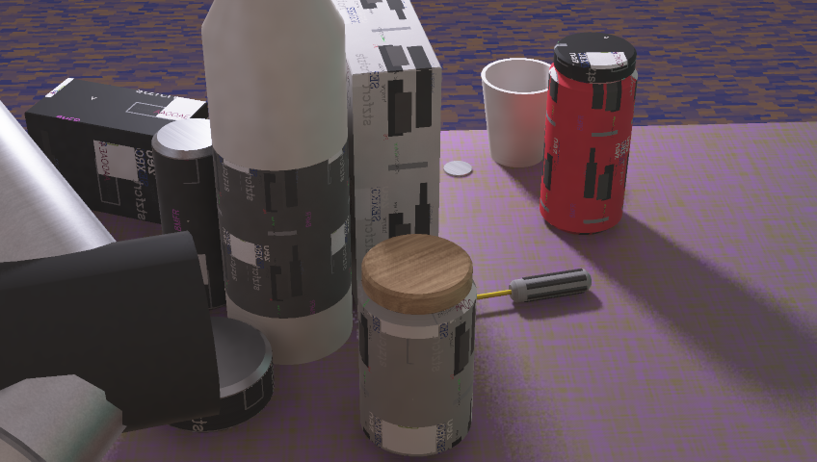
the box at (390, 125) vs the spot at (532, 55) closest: the box at (390, 125)
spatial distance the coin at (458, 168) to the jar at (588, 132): 167 mm
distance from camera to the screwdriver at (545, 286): 944 mm
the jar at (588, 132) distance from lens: 969 mm
